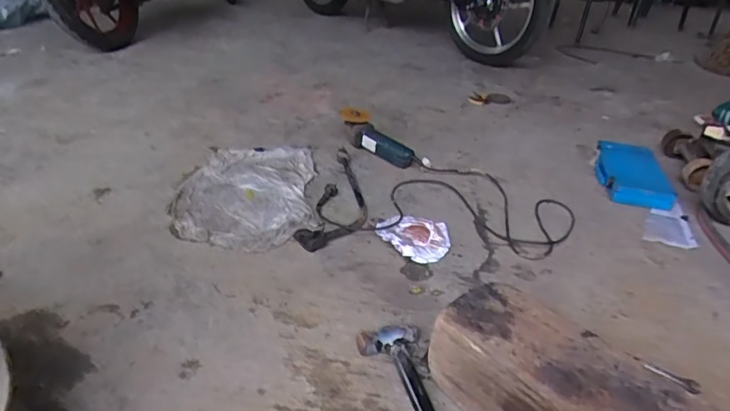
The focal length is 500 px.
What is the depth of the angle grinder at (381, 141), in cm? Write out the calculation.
Edge pixels: (340, 110), (408, 167)
True size ≈ 27.1 cm
Size in the image = √((408 − 340)² + (167 − 110)²) = 89 px
Distance from the camera = focal length × true size / size in the image = 500 × 27.1 / 89 = 152.2 cm
